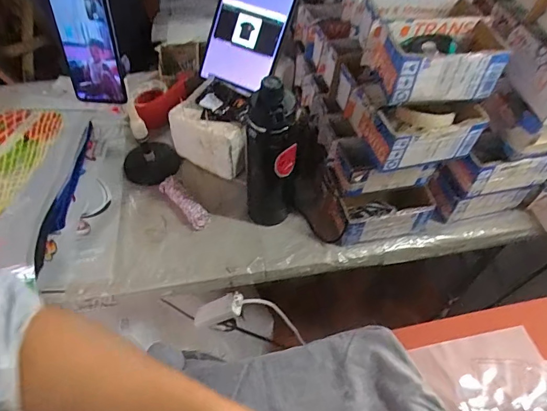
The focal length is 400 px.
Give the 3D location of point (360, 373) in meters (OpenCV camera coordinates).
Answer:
(0.097, 0.188, 0.452)

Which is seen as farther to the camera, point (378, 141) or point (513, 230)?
point (513, 230)

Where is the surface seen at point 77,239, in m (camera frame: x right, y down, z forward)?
(-0.351, 0.060, 0.722)

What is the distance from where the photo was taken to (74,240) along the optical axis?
71.8cm

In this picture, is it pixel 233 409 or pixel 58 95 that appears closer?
pixel 233 409

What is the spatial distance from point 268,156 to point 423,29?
29.1cm

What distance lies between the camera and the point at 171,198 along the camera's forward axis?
0.753 metres

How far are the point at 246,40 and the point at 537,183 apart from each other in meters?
0.602

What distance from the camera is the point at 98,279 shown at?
65.1 cm

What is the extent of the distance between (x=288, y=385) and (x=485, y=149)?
1.754 ft

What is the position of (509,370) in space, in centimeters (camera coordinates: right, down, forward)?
(27.1, 19.0, 46.3)

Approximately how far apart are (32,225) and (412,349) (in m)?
0.582

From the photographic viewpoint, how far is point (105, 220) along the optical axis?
755mm

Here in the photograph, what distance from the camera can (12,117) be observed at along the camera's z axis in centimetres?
75.6

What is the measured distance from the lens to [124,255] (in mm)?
719

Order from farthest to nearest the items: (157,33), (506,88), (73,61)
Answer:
(157,33) → (506,88) → (73,61)

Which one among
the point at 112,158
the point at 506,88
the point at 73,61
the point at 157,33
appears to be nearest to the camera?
the point at 73,61

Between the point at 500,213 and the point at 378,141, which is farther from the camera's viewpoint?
the point at 500,213

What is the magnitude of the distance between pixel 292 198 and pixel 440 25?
376 mm

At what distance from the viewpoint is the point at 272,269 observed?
2.275ft

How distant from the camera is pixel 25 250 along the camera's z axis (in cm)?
62.3

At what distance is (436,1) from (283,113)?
1.047ft

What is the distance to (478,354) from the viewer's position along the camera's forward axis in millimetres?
474
